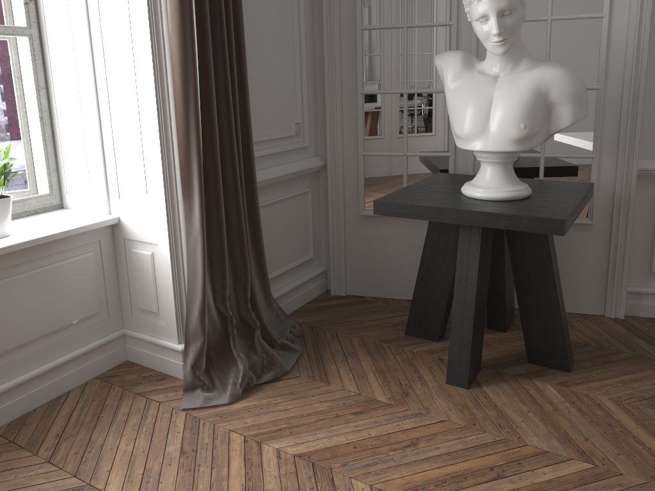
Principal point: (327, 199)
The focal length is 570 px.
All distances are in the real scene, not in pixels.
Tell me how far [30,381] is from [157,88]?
1260 millimetres

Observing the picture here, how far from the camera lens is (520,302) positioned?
8.06 ft

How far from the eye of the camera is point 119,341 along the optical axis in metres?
2.58

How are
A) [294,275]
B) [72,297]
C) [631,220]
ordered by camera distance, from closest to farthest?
1. [72,297]
2. [631,220]
3. [294,275]

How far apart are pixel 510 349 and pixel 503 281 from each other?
312mm

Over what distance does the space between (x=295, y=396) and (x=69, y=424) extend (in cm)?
86

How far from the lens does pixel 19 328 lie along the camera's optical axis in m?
2.18

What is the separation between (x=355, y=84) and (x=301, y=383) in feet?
5.15

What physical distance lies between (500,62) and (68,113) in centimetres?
187

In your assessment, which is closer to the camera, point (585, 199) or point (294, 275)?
point (585, 199)

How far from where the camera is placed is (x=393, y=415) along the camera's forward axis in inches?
84.3

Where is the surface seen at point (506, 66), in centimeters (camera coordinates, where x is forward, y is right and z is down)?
(230, 73, -54)

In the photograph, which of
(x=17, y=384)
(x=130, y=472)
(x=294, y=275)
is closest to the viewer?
(x=130, y=472)

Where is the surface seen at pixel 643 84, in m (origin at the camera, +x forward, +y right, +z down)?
(2.65, 1.48, -0.54)

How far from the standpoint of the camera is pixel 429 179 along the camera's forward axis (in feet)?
9.13

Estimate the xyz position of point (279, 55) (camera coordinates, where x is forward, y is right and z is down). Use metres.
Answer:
(2.86, -0.24, -0.73)

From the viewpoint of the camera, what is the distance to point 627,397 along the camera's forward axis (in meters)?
2.21

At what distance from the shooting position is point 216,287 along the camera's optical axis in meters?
2.40

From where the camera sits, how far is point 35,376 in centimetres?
224

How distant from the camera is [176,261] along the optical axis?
2.36 metres

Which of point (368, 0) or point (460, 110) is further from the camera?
point (368, 0)

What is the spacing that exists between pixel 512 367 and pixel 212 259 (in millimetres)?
1375

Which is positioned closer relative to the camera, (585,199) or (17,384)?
(17,384)
